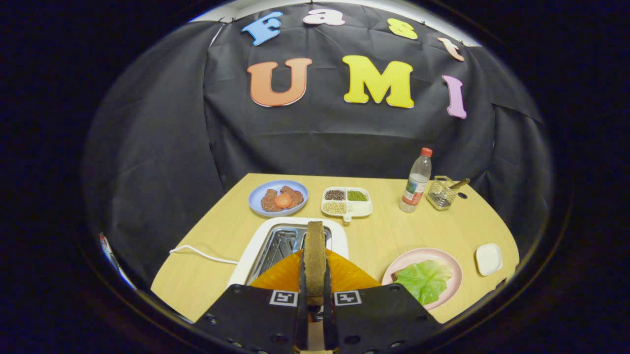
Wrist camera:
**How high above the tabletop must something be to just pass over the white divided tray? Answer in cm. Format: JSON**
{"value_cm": 1.5}

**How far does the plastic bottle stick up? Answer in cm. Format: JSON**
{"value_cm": 22.9}

